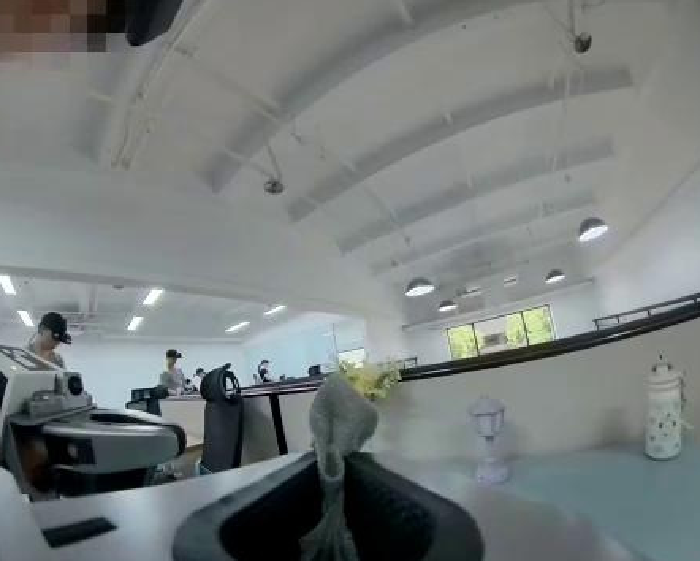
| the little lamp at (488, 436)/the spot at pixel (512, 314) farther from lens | the spot at pixel (512, 314) |
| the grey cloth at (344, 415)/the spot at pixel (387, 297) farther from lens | the spot at pixel (387, 297) |
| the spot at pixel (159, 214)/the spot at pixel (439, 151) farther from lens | the spot at pixel (439, 151) |
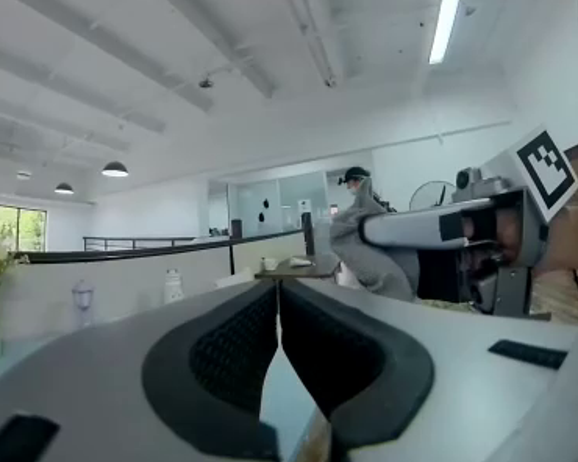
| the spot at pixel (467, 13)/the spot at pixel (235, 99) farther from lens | the spot at pixel (235, 99) |
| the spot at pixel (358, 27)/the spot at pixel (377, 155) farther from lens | the spot at pixel (377, 155) |
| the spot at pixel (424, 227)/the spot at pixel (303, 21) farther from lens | the spot at pixel (303, 21) |
